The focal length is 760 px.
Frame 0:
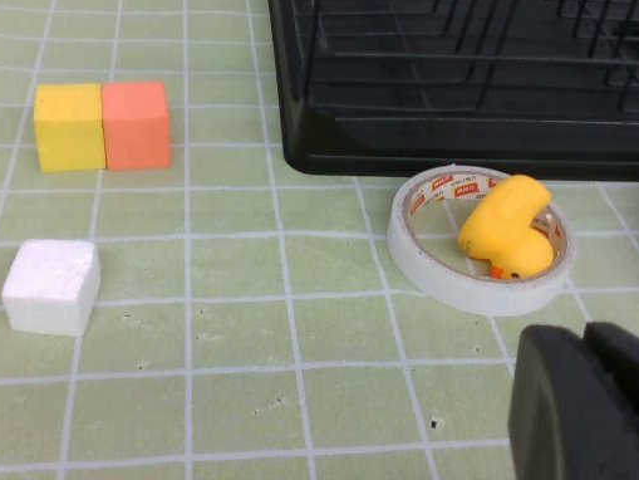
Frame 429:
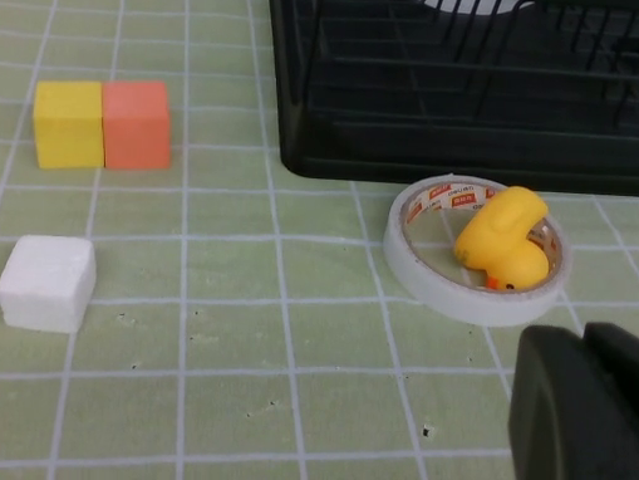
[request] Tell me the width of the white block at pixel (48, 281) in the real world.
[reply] 4.4 cm wide.
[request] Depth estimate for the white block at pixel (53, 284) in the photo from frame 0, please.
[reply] The camera is 34.2 cm from the white block at pixel (53, 284) in the photo from frame 0.
